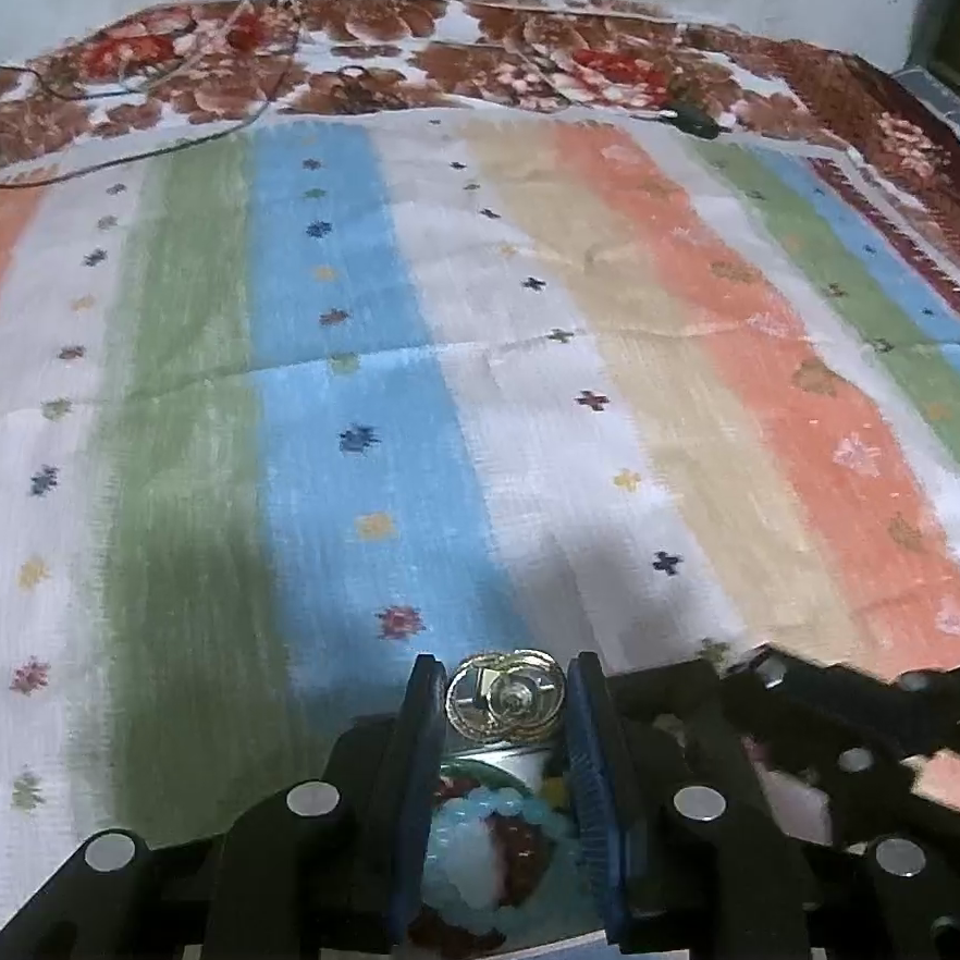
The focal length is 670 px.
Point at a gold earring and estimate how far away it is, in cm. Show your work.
Location: (506, 700)
Edges: (504, 652), (506, 744)
Size in pixels = √((506 − 504)² + (744 − 652)²) = 92 px
True size ≈ 1.7 cm
Depth = focal length × true size / size in pixels = 670 × 1.7 / 92 = 12.4 cm
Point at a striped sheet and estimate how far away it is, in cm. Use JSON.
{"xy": [385, 364], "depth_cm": 39.9}
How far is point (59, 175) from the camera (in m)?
0.501
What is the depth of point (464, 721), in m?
0.114
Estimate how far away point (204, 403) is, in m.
0.361
